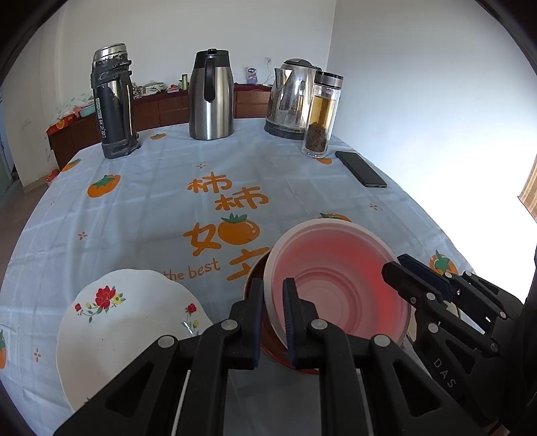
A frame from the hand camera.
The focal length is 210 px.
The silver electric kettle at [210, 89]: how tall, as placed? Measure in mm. ~228 mm
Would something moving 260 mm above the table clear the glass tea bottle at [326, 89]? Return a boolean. true
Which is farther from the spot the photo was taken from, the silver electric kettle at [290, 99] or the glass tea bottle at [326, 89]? the silver electric kettle
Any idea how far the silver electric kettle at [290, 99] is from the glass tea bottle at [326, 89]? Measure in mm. ~161 mm
